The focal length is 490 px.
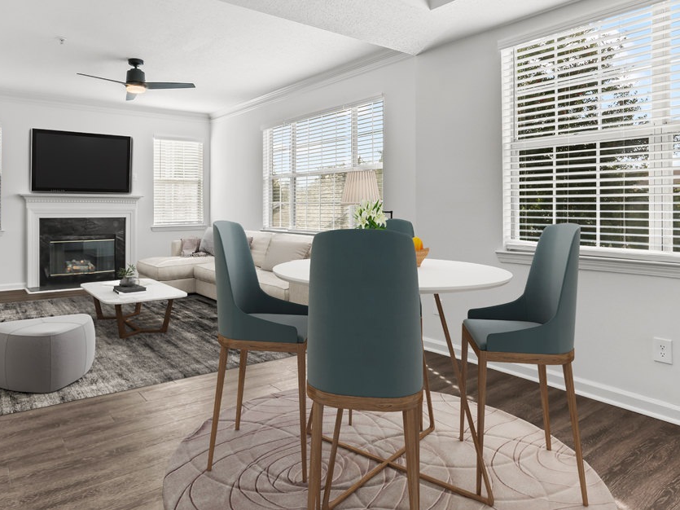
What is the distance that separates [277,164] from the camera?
612 cm

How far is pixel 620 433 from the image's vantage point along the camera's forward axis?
2473 mm

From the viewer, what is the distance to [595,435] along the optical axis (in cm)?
244

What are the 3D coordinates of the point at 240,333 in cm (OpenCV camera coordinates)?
(-41, 32, 199)

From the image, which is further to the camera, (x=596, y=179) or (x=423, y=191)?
(x=423, y=191)

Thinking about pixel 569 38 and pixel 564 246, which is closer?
pixel 564 246

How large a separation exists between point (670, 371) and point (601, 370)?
1.21 feet

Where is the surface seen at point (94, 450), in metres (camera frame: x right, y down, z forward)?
(-1.10, 0.88, 2.15)

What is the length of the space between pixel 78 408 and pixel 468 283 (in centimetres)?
221

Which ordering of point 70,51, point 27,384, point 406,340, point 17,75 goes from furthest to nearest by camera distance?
point 17,75
point 70,51
point 27,384
point 406,340

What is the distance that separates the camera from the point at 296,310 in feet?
7.82

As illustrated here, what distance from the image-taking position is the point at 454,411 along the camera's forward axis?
266 centimetres

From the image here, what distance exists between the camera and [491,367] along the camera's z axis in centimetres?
353

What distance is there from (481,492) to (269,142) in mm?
5183

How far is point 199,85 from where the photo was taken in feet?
18.9

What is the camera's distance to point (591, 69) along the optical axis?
2976 millimetres

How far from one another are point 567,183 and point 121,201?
19.8ft

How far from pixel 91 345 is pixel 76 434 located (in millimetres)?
996

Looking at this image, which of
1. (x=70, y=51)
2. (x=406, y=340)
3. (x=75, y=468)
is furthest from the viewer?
(x=70, y=51)

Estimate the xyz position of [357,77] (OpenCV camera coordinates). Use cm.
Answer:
(18, -176, 485)

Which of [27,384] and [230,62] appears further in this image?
[230,62]

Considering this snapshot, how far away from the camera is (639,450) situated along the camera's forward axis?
2275 mm

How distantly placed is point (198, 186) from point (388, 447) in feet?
20.8
